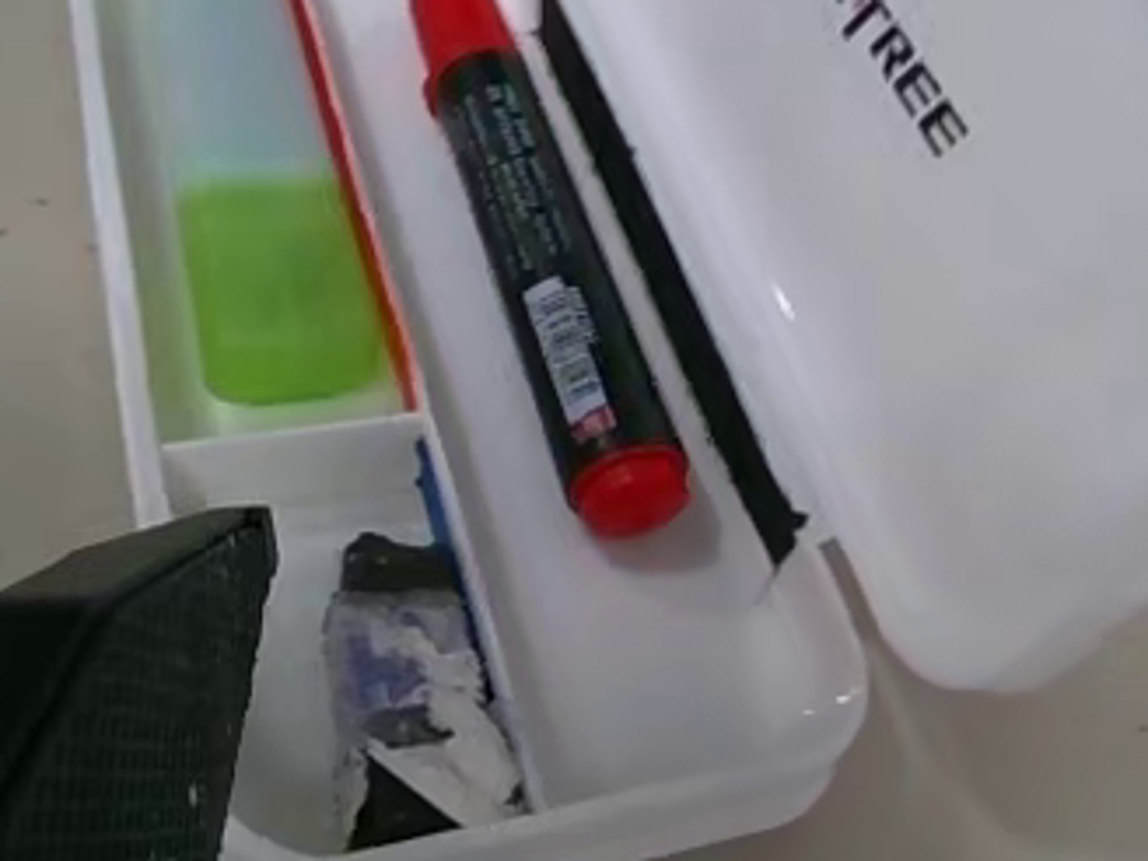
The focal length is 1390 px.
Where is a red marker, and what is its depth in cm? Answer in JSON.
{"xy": [603, 418], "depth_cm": 18.9}
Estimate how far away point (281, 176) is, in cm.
21.4
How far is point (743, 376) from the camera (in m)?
0.207
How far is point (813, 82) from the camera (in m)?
0.205
